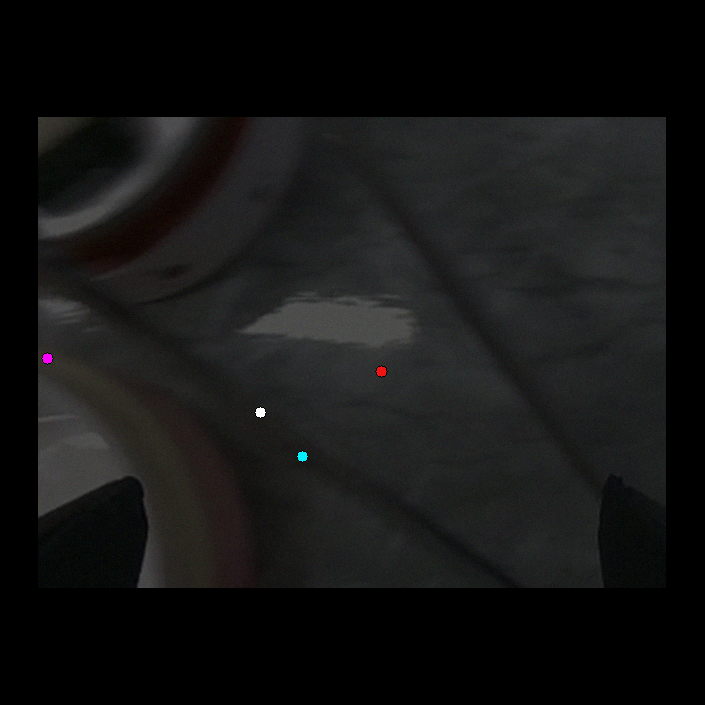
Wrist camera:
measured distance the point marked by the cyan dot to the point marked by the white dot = 2 cm
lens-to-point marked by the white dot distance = 24 cm
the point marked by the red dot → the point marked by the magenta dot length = 9 cm
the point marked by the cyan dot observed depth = 23 cm
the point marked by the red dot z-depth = 23 cm
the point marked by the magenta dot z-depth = 20 cm
